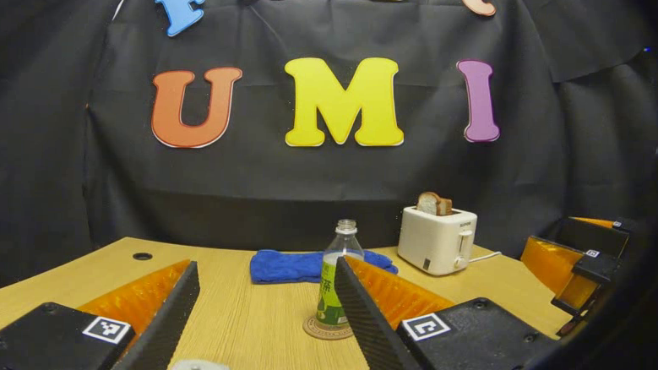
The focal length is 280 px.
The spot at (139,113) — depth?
~69.4cm
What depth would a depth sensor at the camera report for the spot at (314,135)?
~73.5cm
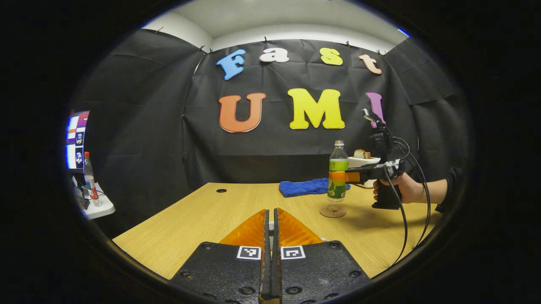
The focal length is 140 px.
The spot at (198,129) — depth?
~80.2cm
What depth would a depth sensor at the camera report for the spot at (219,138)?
~79.6cm
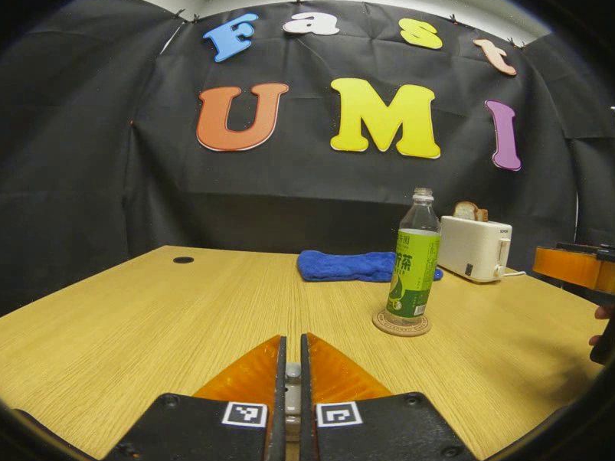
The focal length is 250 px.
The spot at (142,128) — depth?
~68.4cm
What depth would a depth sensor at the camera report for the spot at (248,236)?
~71.2cm
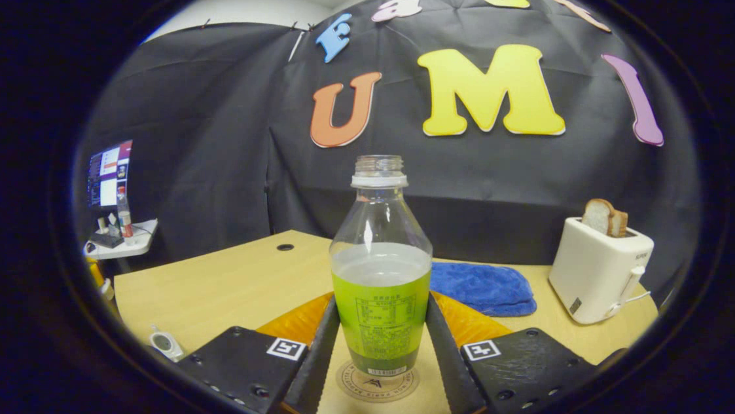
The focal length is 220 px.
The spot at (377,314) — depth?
~9.5cm
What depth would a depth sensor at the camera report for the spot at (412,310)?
~9.9cm
